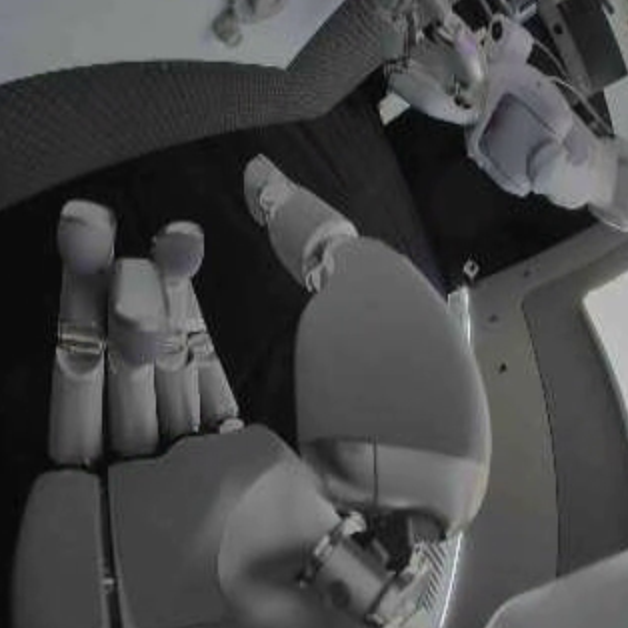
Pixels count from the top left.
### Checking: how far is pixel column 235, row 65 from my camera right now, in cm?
About 22.1 cm.

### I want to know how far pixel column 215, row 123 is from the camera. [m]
About 0.310 m.

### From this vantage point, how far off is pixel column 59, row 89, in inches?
About 3.5 in.

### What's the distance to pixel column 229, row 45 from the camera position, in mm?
About 157 mm.

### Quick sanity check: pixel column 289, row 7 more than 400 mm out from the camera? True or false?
False.

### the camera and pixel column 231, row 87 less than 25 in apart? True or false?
True.

